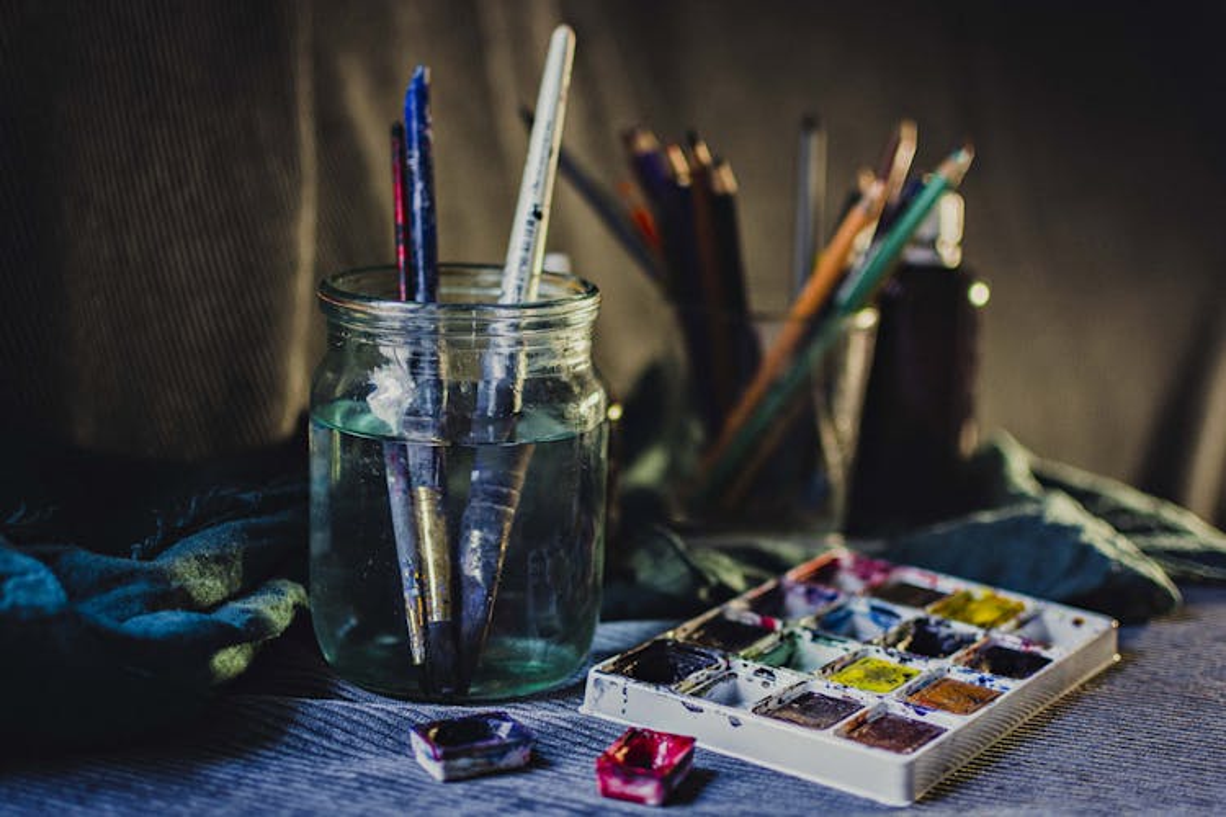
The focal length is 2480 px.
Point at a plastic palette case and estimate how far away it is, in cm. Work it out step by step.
Location: (857, 672)
Endpoints: (587, 691), (1117, 657)
Apparent size = sqrt((1117 - 587)^2 + (691 - 657)^2) = 531 px
Physical size ≈ 13.5 cm
Distance = focal length * physical size / apparent size = 2480 * 13.5 / 531 = 63.1 cm
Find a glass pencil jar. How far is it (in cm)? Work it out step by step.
Location: (455, 484)
Endpoints: (455, 700), (458, 265)
Apparent size = sqrt((458 - 455)^2 + (700 - 265)^2) = 435 px
Physical size ≈ 10.8 cm
Distance = focal length * physical size / apparent size = 2480 * 10.8 / 435 = 61.6 cm
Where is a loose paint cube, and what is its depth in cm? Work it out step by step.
Location: (471, 745)
Endpoints: (414, 749), (533, 741)
Apparent size = sqrt((533 - 414)^2 + (749 - 741)^2) = 119 px
Physical size ≈ 2.8 cm
Distance = focal length * physical size / apparent size = 2480 * 2.8 / 119 = 58.4 cm
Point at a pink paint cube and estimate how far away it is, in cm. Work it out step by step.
Location: (644, 767)
Endpoints: (597, 781), (692, 750)
Apparent size = sqrt((692 - 597)^2 + (781 - 750)^2) = 100 px
Physical size ≈ 2.3 cm
Distance = focal length * physical size / apparent size = 2480 * 2.3 / 100 = 57.0 cm
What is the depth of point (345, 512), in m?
0.622
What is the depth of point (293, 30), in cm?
71.1
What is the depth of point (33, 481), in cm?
64.9
